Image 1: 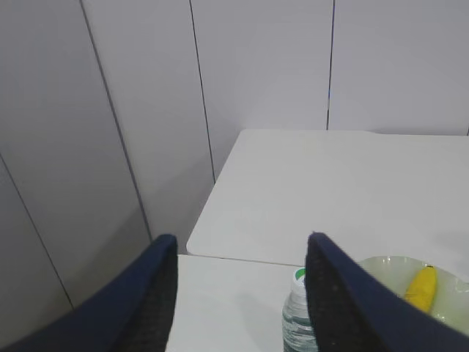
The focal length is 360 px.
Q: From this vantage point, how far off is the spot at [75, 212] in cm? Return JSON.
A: {"answer_cm": 112.9}
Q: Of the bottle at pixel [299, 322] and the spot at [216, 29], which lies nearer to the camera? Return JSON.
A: {"answer": "bottle at pixel [299, 322]"}
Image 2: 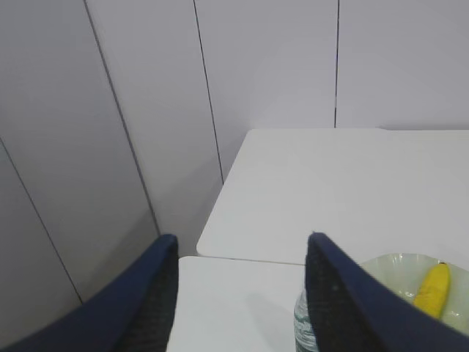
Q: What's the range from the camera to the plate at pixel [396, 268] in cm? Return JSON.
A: {"answer_cm": 58.5}
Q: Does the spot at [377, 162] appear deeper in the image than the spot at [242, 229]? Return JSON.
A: {"answer": true}
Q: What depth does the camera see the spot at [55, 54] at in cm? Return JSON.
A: {"answer_cm": 102.1}
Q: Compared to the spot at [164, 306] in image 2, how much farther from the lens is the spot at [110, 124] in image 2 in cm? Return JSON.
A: {"answer_cm": 115.1}
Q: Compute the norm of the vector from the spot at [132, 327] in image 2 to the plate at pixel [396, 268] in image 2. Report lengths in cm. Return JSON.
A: {"answer_cm": 59.8}
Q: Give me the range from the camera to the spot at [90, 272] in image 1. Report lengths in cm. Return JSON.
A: {"answer_cm": 122.6}
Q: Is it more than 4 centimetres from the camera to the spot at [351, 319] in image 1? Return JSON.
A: {"answer": true}
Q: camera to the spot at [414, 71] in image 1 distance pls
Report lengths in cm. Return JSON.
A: {"answer_cm": 100.6}
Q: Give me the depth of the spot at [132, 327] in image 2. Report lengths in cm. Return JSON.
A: {"answer_cm": 7.4}
